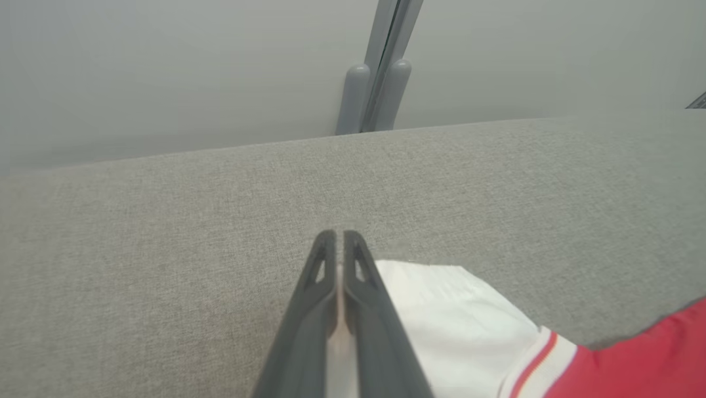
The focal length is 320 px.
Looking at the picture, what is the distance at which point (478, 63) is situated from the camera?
1.901 ft

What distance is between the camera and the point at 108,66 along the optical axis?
383 mm

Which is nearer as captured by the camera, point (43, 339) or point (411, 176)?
point (43, 339)

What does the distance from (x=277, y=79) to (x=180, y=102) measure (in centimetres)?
14.1

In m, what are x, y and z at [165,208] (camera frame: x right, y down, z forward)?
(-0.107, 0.006, 0.180)

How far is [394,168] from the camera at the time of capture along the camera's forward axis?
0.767ft

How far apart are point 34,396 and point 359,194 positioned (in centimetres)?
18.2

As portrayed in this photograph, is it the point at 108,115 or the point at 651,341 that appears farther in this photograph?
the point at 108,115

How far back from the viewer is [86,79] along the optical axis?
1.262ft

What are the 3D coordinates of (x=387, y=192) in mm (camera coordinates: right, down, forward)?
(23, -4, 216)

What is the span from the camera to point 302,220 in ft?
0.620

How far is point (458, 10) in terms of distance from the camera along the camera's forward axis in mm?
489

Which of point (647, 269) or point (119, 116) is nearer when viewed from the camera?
point (647, 269)

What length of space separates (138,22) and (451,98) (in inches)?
19.99

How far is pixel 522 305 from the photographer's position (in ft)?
0.594

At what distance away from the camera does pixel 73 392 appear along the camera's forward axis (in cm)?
11.7

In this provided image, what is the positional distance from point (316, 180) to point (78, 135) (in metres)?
0.438

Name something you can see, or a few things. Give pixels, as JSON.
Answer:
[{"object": "white sleeve", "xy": [463, 322]}]
